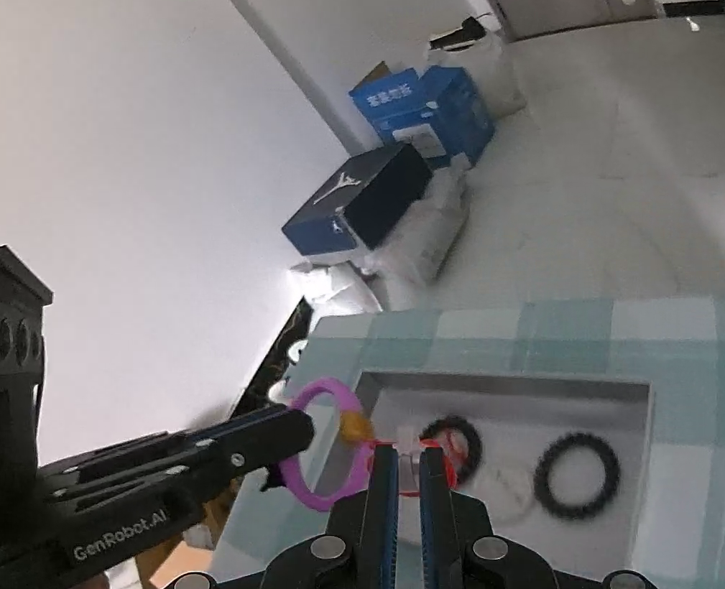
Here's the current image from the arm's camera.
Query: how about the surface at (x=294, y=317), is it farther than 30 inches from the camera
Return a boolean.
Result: true
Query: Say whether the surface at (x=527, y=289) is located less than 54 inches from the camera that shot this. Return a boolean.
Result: true
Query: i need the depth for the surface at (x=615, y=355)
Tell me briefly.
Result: Roughly 9.8 inches from the viewpoint.
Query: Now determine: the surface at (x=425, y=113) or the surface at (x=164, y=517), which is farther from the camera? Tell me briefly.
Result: The surface at (x=425, y=113), by depth.
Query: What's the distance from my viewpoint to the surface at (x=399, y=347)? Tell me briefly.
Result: 14.7 inches, roughly.
